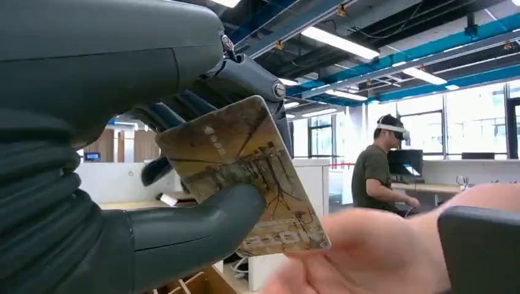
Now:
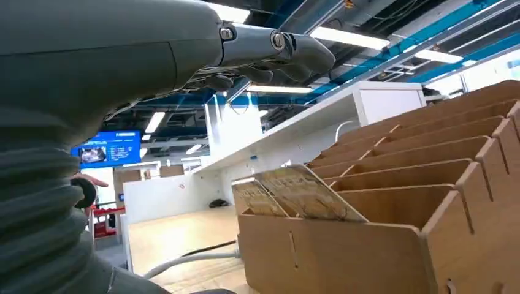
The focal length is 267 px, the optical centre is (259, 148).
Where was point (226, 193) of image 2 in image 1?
[174, 187]
